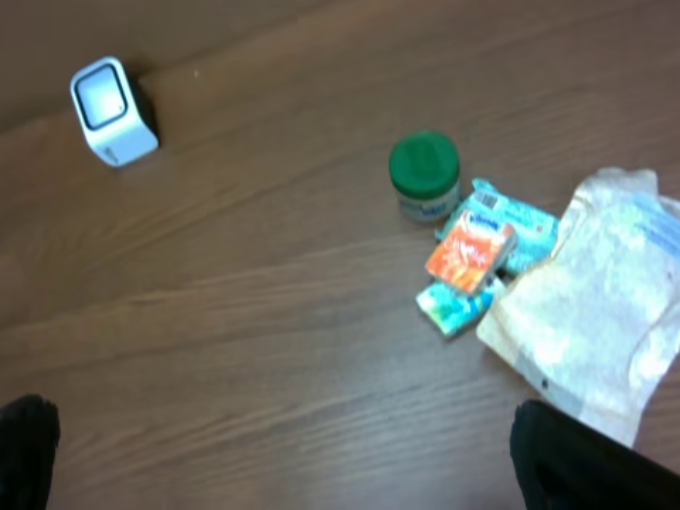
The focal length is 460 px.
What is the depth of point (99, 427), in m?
0.56
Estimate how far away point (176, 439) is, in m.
0.52
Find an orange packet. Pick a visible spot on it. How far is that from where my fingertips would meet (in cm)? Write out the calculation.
Where the fingertips would meet: at (292, 421), depth: about 9.5 cm
Orange packet: at (472, 250), depth: about 42.4 cm
Ahead = object depth - fingertip depth = 42.4 - 9.5 = 32.9 cm
Right of the fingertips: about 16.5 cm
Down from the fingertips: about -3.7 cm
Total distance = sqrt(ahead^2 + right^2 + down^2) = sqrt(32.9^2 + 16.5^2 + (-3.7)^2) = 37.0 cm
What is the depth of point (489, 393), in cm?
42.9
